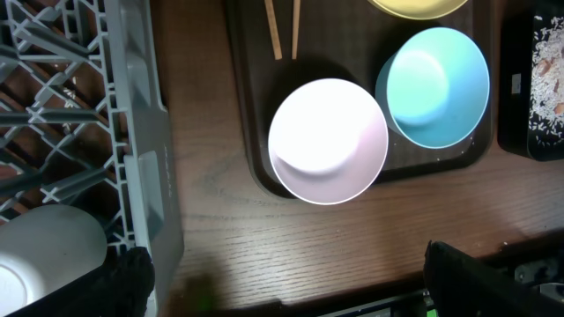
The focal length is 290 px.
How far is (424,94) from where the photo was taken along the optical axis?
33.3 cm

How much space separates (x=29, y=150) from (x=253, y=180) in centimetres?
21.2

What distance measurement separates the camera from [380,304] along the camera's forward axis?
352mm

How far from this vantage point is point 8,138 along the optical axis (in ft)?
0.833

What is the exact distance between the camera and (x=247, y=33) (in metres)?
0.288

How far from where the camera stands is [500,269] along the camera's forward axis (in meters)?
0.374

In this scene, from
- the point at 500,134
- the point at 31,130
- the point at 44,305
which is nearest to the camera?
the point at 44,305

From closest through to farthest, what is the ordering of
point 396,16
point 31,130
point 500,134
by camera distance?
point 31,130 < point 396,16 < point 500,134

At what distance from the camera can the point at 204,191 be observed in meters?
0.301

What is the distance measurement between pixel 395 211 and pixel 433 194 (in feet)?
0.182

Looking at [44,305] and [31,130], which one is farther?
[31,130]

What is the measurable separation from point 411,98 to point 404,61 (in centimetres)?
4.3

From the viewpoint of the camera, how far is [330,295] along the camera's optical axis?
0.348 m

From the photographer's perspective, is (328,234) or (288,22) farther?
(328,234)

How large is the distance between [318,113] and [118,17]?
0.194 metres

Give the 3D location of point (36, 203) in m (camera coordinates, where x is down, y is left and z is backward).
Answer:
(0.043, 0.236, -0.270)

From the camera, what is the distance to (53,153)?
10.09 inches

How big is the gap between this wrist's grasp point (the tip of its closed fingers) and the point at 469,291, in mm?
53

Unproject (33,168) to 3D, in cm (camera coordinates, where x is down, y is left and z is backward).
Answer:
(0.9, 23.2, -26.2)

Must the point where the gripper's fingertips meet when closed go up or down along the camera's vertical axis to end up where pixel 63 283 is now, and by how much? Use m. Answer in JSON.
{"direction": "down", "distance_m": 0.047}

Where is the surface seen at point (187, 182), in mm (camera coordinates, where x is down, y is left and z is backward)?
(25, 100, -297)

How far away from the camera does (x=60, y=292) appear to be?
0.066 m

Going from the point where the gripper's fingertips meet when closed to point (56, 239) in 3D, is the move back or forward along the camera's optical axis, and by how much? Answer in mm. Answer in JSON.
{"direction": "forward", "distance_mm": 97}

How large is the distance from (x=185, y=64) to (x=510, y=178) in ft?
1.409

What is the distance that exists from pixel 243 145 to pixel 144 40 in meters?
0.131

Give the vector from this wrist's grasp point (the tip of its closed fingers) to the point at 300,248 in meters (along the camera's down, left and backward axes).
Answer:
(0.071, -0.020, -0.237)

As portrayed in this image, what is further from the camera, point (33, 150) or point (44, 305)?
point (33, 150)
